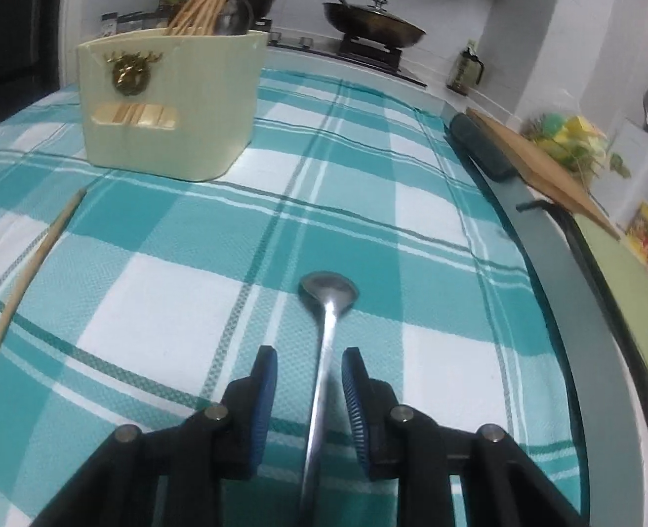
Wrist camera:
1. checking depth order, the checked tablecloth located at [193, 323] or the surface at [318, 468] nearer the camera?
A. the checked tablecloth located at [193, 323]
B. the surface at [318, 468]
B.
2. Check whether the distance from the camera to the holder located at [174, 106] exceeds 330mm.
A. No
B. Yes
A.
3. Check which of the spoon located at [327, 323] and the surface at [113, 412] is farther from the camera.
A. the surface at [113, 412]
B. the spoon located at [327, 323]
B.
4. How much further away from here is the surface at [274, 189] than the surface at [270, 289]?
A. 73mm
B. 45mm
A.
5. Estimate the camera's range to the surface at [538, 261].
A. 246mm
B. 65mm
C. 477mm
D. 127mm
A.
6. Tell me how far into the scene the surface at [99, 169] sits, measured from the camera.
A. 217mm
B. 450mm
A.
